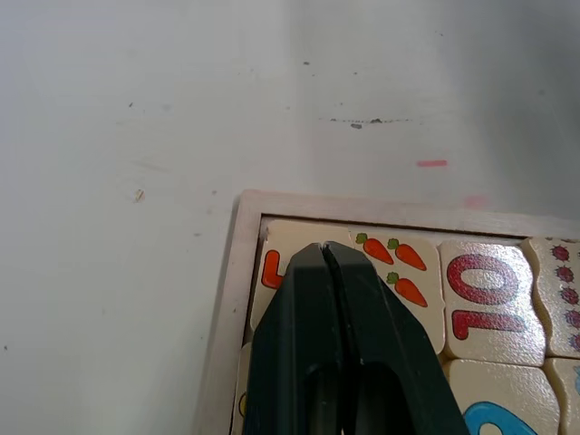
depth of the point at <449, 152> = 13 cm
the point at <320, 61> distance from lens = 15 cm
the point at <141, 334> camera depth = 10 cm
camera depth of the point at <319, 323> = 6 cm
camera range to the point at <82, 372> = 10 cm
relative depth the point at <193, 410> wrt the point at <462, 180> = -3 cm
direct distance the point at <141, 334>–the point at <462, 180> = 12 cm
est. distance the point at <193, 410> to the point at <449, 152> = 12 cm
